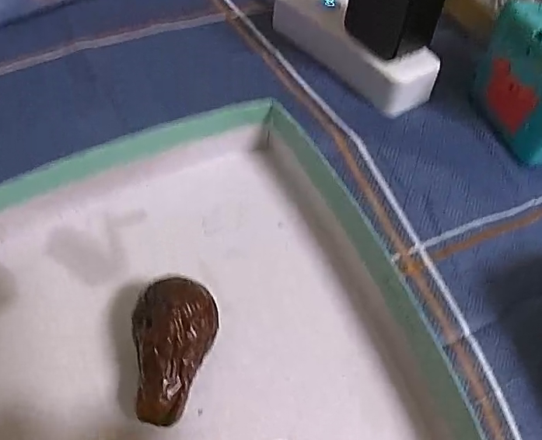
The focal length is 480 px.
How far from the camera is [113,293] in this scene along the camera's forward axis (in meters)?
0.196

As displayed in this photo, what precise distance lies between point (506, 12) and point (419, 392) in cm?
22.6

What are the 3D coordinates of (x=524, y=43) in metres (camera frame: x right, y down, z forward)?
(0.151, -0.112, 0.241)

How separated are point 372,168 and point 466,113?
99 millimetres

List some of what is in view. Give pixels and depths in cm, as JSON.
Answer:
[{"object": "brown avocado", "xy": [173, 357], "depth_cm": 15.7}]

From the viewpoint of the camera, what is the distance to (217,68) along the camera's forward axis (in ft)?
0.957

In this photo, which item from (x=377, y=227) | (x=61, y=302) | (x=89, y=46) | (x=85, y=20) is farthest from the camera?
(x=85, y=20)

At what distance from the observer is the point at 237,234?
220 millimetres

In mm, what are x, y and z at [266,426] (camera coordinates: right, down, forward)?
(0, 79, 171)

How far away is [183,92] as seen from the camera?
275 mm

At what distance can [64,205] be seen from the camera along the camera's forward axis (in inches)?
8.47

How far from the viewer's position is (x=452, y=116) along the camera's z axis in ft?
0.956

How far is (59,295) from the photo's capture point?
19.3 centimetres

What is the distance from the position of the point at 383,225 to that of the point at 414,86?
10.3 cm

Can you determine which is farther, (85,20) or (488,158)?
(85,20)

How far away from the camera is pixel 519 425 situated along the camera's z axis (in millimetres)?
183

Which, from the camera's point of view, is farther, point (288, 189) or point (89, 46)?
point (89, 46)

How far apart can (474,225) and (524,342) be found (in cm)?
6.6
